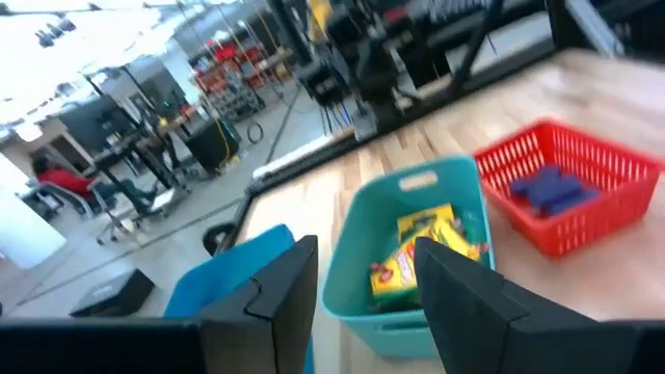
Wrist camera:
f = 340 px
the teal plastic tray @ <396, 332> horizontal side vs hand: Right.
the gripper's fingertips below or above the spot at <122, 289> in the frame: Above.
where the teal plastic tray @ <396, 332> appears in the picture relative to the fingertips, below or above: Below.
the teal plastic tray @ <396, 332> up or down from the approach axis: Down.
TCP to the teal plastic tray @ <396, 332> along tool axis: 4.0 in.
